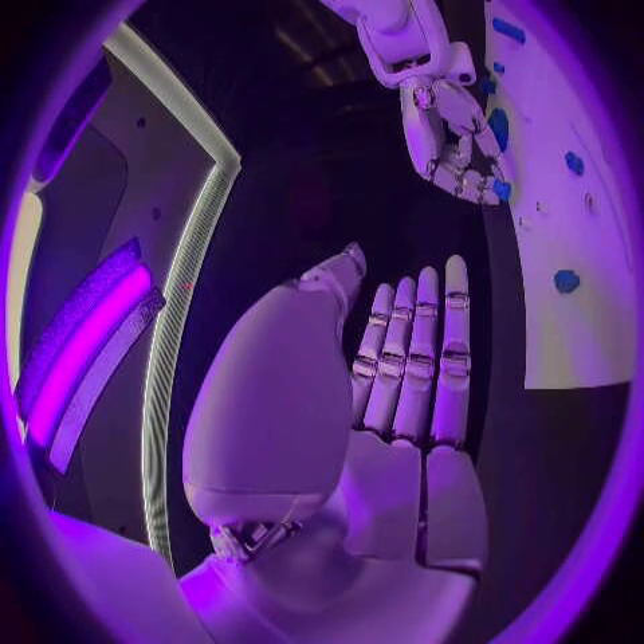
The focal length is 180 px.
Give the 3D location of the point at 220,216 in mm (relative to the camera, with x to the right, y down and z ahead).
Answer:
(-843, -680, 1230)

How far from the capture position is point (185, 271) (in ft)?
3.502

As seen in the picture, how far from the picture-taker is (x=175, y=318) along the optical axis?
1003mm

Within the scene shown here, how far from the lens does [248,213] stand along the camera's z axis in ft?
3.489

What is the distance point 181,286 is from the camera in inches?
41.14

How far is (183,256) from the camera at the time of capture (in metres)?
1.060

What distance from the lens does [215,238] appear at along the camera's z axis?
1.162 meters

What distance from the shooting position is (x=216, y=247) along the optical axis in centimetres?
111.6

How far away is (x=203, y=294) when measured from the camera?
1.035 metres

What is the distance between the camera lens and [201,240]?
3.782 ft
